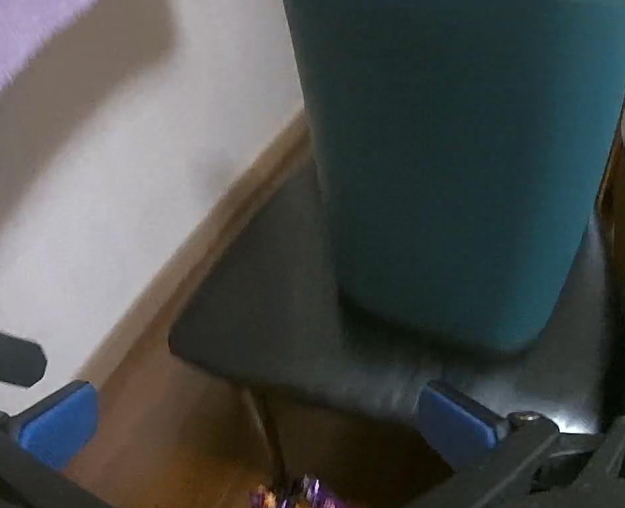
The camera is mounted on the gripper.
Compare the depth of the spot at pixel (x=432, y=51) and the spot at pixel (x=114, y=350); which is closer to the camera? The spot at pixel (x=432, y=51).
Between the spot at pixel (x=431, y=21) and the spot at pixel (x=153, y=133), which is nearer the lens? The spot at pixel (x=431, y=21).
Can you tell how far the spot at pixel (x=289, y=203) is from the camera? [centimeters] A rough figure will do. 59 centimetres.
